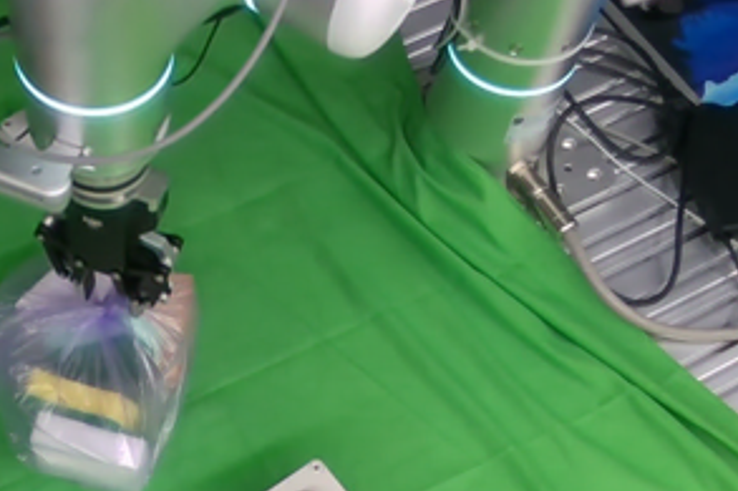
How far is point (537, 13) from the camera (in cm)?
99.5
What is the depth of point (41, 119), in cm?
74.6
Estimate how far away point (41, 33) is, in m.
0.664
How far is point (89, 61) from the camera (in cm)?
67.5
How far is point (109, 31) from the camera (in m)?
0.655
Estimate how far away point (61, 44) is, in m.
0.664
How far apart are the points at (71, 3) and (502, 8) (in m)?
0.509
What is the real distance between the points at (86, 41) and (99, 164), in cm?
12.0
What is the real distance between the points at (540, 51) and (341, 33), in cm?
41.7
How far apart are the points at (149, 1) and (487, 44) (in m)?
0.491
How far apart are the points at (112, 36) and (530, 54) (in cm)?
51.6
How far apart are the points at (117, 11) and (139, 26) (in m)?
0.024
